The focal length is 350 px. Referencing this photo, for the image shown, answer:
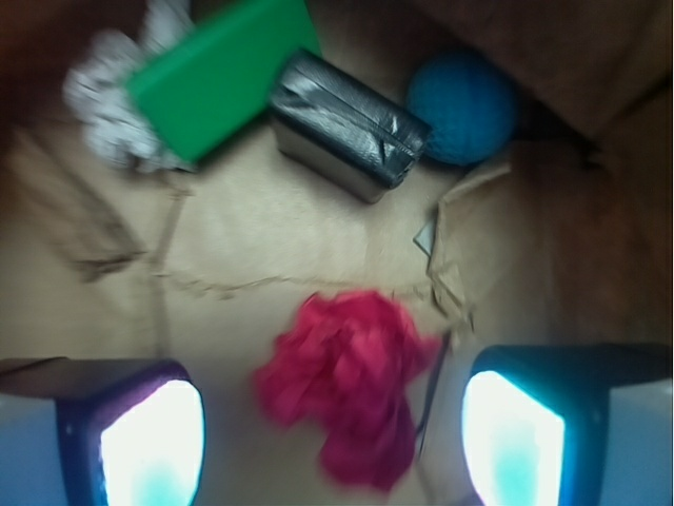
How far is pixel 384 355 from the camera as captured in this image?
9.8 cm

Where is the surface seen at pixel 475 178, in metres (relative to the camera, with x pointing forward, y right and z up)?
(0.124, 0.056, 0.029)

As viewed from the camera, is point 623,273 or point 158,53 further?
point 623,273

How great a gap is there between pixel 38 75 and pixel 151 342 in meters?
0.104

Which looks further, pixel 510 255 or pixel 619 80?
pixel 510 255

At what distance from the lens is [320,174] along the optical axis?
0.133 m

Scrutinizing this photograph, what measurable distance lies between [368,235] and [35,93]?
0.438ft

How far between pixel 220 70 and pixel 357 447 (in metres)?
0.116

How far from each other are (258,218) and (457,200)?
79 mm

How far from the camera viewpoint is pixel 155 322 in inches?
4.84

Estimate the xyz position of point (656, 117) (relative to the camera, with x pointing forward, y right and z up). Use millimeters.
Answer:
(72, 79, 33)

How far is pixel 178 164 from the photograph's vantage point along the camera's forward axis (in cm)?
12.0

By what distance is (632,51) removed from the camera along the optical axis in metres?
0.065

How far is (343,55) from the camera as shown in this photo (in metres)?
0.125

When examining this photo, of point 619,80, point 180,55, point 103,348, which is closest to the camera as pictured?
point 619,80

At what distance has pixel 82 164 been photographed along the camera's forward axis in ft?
0.389

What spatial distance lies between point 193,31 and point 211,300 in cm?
9.0

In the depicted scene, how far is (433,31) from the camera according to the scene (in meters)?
0.118

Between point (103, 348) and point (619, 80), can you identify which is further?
point (103, 348)

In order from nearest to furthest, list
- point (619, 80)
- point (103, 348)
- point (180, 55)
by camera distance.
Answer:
1. point (619, 80)
2. point (180, 55)
3. point (103, 348)

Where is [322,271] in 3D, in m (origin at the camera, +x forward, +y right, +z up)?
(0.134, 0.001, -0.005)

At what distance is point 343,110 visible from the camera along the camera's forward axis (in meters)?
0.099

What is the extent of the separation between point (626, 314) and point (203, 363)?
165 millimetres
